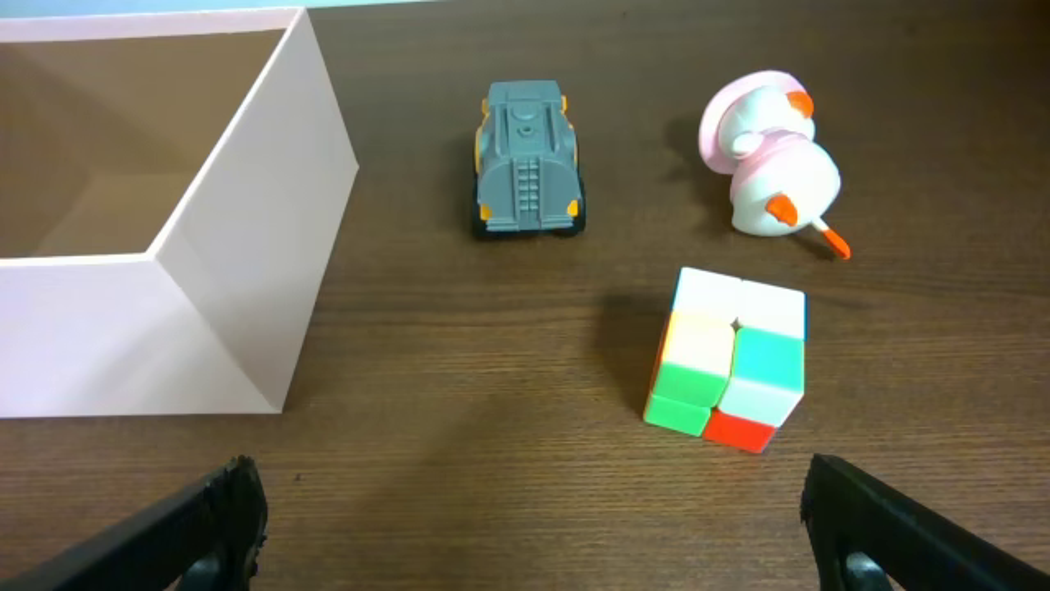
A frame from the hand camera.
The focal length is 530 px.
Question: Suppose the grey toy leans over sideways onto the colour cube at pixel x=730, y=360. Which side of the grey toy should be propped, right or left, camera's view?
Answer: Right

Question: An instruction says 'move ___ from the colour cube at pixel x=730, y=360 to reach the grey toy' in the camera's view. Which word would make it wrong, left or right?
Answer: Right

